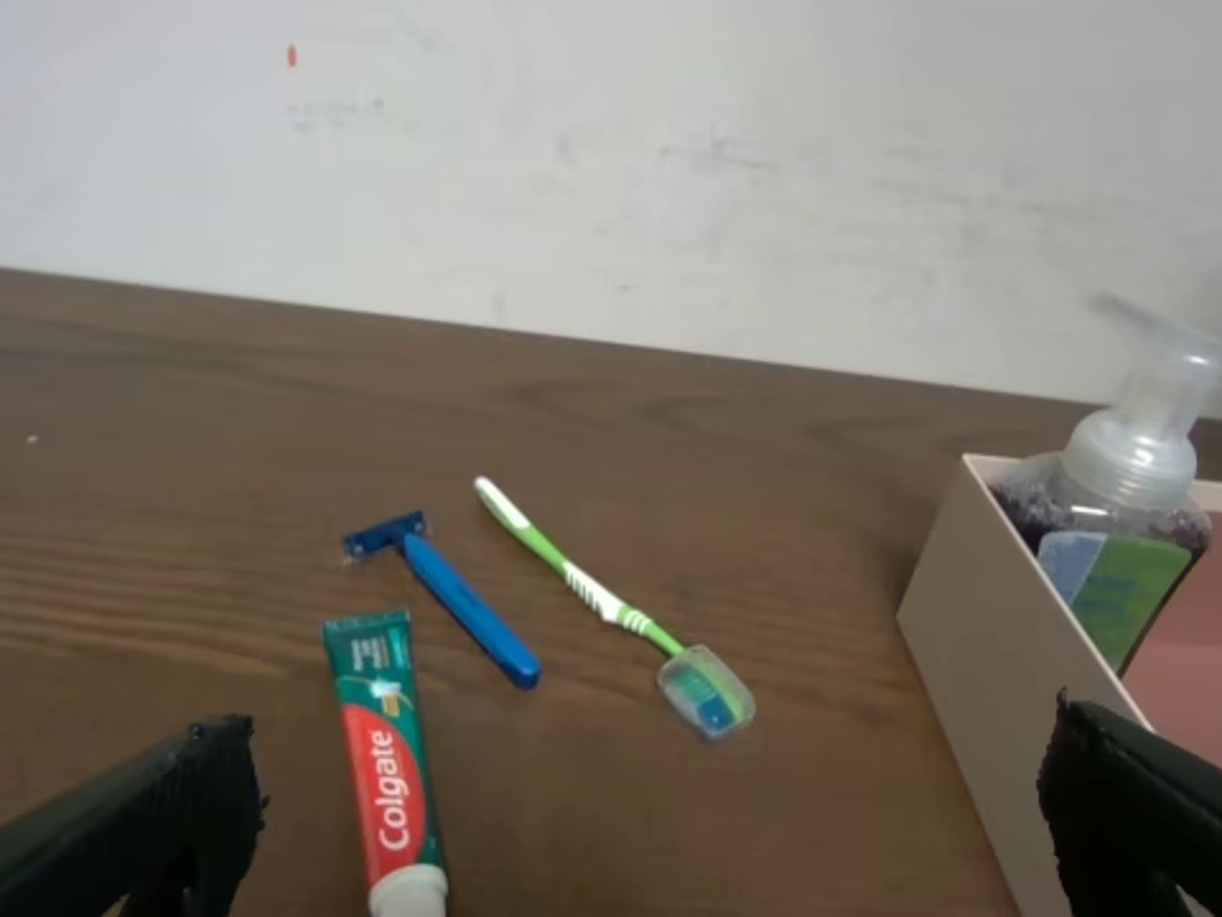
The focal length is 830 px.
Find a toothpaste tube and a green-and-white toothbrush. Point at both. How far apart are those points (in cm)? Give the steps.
Toothpaste tube: at (365, 640), depth ≈ 31.8 cm
Green-and-white toothbrush: at (698, 683), depth ≈ 32.0 cm
Offset in the image plane ≈ 13.0 cm
Depth offset = 32.0 − 31.8 = 0.2 cm
Distance = √(offset in the image plane² + depth offset²) = √(13.0² + 0.2²) = 13.0 cm
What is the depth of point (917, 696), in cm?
35.1
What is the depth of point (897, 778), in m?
0.31
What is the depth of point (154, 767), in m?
0.08
